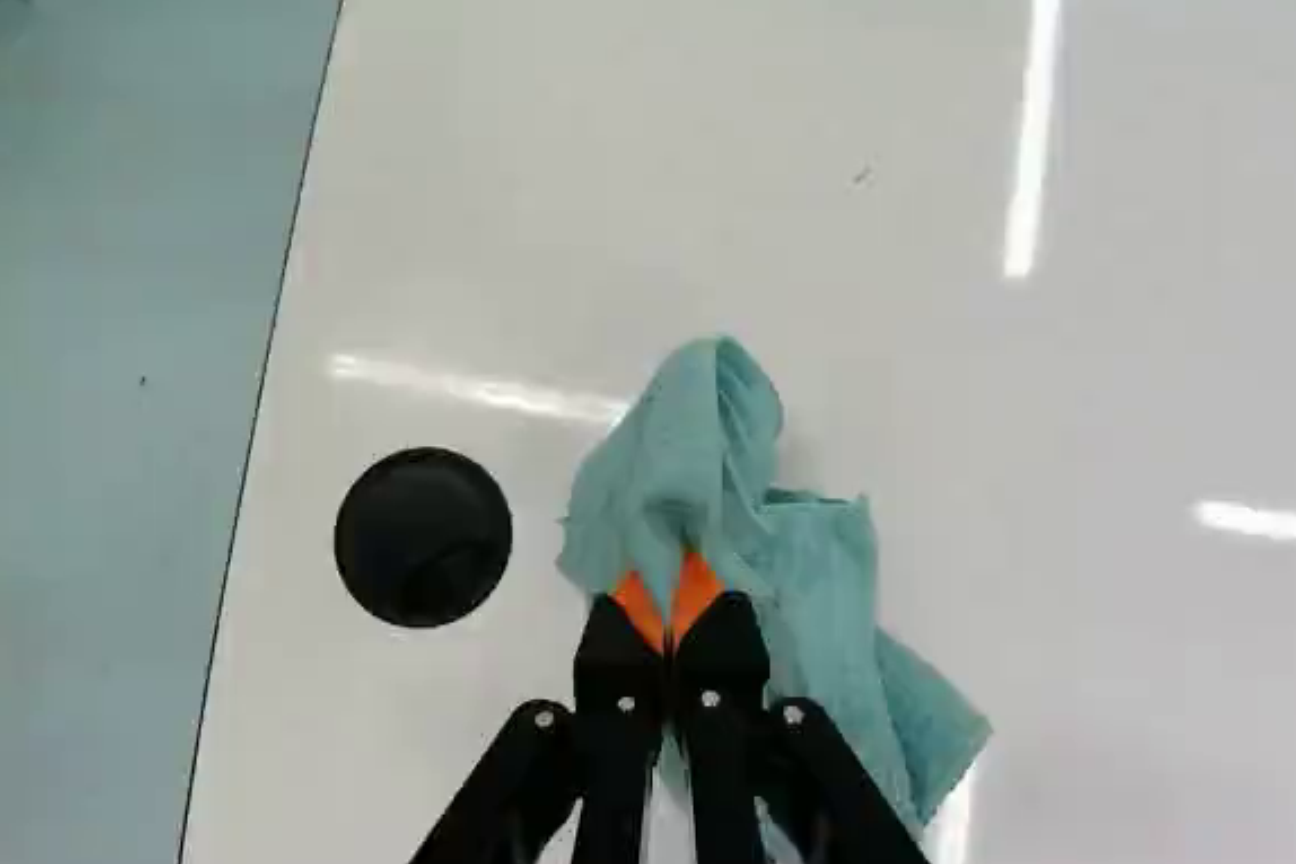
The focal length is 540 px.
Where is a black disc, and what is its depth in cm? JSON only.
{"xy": [423, 538], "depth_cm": 25.8}
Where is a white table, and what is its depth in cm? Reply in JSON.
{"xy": [599, 147], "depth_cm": 28.0}
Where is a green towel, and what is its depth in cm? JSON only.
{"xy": [825, 576], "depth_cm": 22.0}
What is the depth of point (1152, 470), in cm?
26.9
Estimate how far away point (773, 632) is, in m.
0.202
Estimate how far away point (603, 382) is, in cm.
26.9
